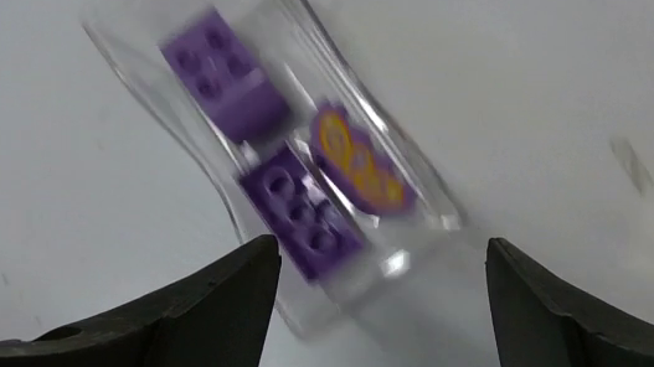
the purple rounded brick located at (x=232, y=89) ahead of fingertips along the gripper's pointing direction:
0.089 m
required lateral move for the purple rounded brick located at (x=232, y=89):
left
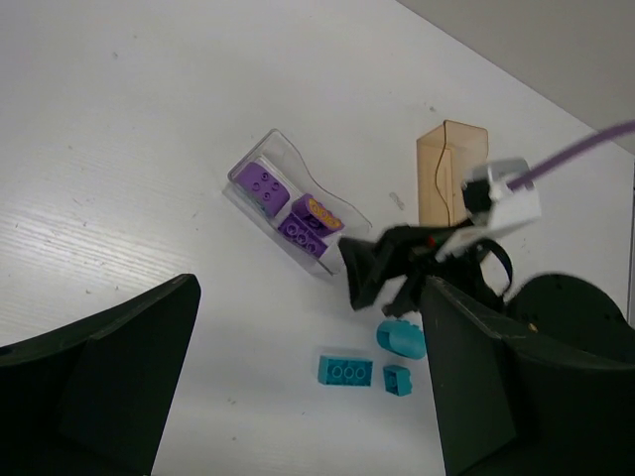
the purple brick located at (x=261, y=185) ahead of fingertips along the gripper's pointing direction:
0.240 m
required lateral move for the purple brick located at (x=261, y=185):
left
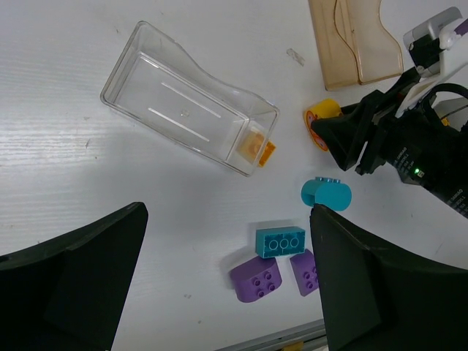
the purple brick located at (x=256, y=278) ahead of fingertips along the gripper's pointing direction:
0.044 m
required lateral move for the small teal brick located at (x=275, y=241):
right
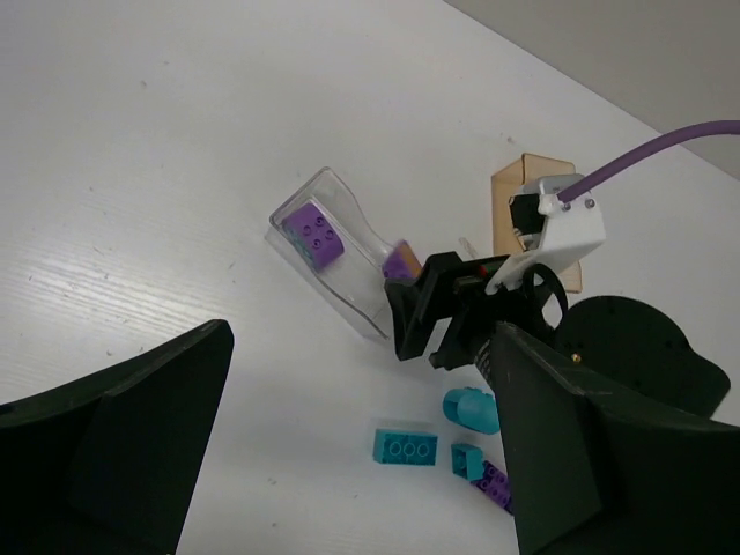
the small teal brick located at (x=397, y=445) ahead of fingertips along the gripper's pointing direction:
0.084 m
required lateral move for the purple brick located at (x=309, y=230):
left
